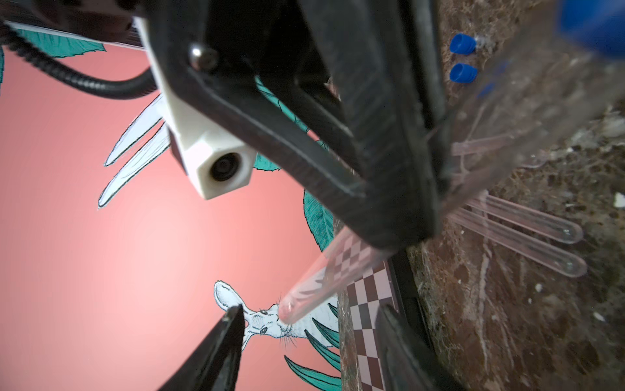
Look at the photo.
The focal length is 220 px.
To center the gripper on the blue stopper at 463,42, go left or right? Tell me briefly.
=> The blue stopper at 463,42 lies to the gripper's right.
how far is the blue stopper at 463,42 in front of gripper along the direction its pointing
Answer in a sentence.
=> The blue stopper at 463,42 lies ahead of the gripper tips, along the gripper axis, by 0.186 m.
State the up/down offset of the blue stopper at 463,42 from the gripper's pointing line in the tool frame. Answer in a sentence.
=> For the arm to point straight at the blue stopper at 463,42, its up/down shift in the gripper's own frame is 0.111 m up.
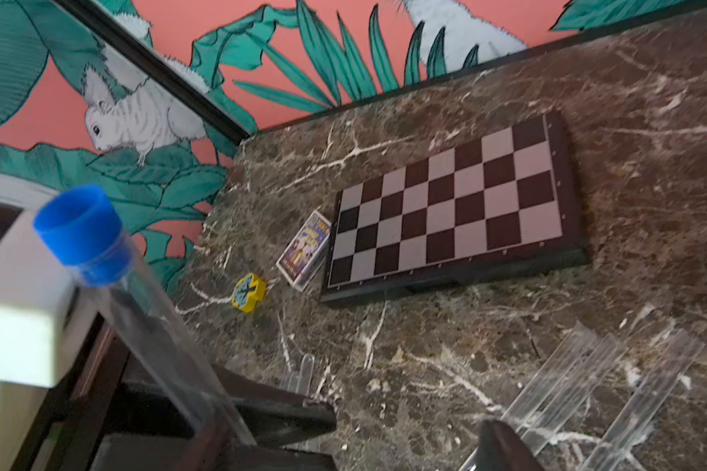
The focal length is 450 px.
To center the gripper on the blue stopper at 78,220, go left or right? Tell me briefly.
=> The blue stopper at 78,220 lies to the gripper's left.
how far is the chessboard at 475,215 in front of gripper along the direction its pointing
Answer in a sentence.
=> The chessboard at 475,215 lies ahead of the gripper tips, along the gripper axis, by 0.316 m.
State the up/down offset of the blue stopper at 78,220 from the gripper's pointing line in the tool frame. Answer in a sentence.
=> For the arm to point straight at the blue stopper at 78,220, its up/down shift in the gripper's own frame is 0.038 m up.
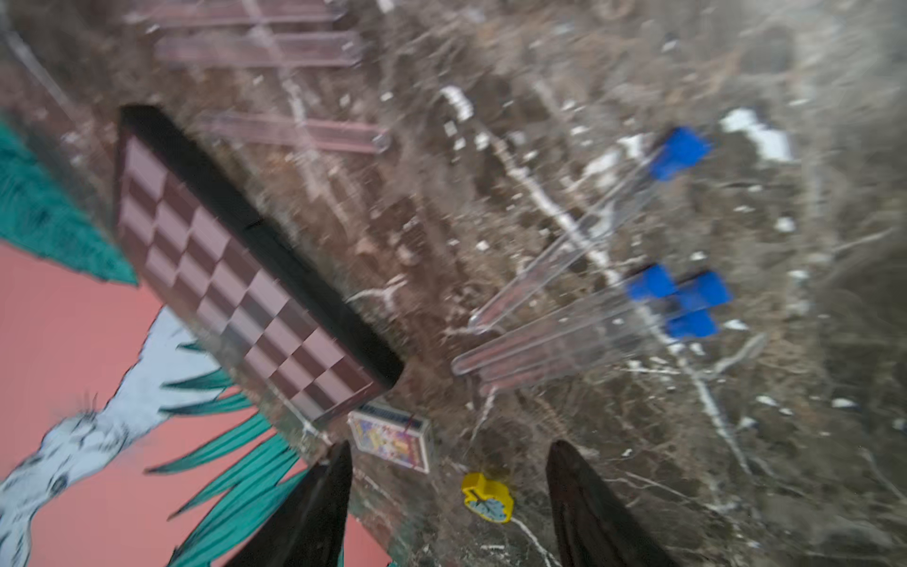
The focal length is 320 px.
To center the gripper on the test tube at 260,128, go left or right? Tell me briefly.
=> The test tube at 260,128 lies to the gripper's left.
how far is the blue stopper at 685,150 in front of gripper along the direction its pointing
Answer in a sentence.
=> The blue stopper at 685,150 lies ahead of the gripper tips, along the gripper axis, by 0.083 m.
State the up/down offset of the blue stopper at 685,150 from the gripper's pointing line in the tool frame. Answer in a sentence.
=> For the arm to point straight at the blue stopper at 685,150, its up/down shift in the gripper's own frame is 0.071 m up.
